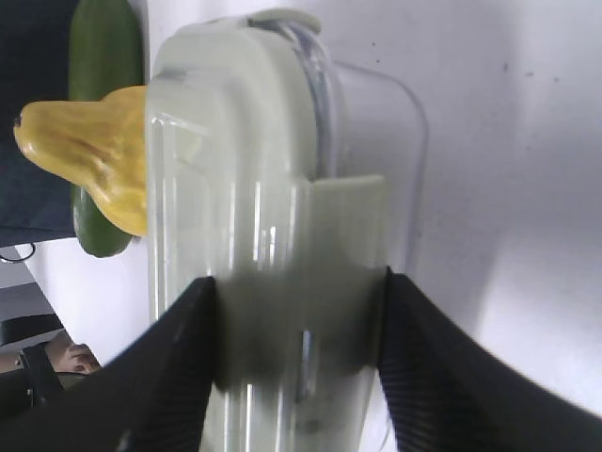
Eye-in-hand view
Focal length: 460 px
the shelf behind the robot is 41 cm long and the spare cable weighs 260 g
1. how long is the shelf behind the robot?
the shelf behind the robot is 41 cm long.
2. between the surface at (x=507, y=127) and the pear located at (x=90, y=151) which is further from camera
The pear located at (x=90, y=151)
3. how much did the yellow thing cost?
can't tell from the photo
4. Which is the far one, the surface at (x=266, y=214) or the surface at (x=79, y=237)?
The surface at (x=79, y=237)
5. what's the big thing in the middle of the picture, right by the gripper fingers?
it's a pale greenish-white container with rounded edges.
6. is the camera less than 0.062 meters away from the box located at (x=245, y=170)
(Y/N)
N
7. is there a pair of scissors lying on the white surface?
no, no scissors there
